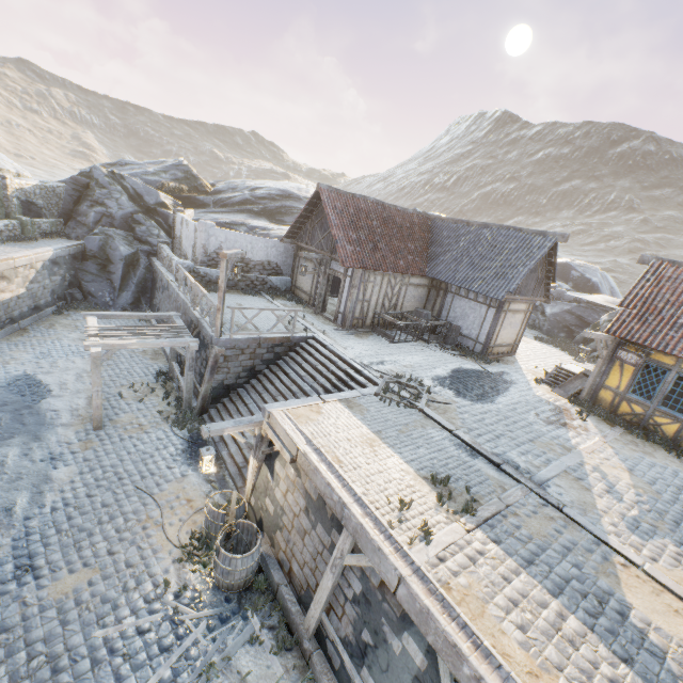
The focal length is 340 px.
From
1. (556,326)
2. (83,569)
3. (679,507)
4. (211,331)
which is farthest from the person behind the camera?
(556,326)

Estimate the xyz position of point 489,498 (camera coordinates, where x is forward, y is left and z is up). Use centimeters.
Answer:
(721, -312, -332)

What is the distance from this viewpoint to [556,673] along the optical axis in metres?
4.35

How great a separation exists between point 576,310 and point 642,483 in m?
18.5

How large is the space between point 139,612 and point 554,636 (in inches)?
293

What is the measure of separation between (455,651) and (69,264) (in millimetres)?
25015

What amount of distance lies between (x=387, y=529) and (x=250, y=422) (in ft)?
13.8

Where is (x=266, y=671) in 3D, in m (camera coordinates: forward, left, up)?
(6.37, 1.40, -6.16)

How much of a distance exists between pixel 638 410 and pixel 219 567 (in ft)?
46.1

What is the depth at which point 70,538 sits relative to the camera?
7.89 meters

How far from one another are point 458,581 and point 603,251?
75.1 metres

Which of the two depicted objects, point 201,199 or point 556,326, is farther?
point 201,199

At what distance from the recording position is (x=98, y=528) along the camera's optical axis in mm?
8227

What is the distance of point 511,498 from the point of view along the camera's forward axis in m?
7.30

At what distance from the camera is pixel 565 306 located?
966 inches

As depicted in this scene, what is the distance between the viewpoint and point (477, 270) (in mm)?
16031

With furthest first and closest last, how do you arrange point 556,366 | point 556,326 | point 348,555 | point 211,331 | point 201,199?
1. point 201,199
2. point 556,326
3. point 556,366
4. point 211,331
5. point 348,555

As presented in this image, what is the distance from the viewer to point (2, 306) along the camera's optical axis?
15344mm

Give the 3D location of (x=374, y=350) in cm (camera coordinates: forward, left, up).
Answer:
(1422, -136, -38)

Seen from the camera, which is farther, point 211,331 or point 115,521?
point 211,331

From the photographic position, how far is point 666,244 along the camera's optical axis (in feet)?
205

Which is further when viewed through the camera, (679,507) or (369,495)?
(679,507)

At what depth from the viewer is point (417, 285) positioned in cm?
1770
